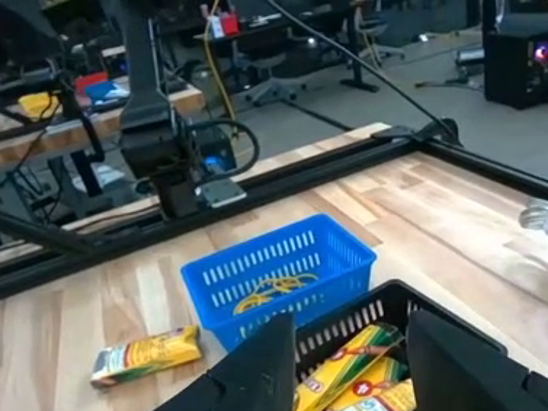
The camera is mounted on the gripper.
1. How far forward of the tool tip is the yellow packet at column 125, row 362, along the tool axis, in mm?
251 mm
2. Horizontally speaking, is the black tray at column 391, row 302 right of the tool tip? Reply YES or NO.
YES
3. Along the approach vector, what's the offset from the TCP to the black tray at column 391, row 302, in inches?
9.3 in
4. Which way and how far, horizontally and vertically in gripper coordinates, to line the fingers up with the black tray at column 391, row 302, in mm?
48 mm right and 105 mm down
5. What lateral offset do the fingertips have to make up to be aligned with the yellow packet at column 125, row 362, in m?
0.172 m left
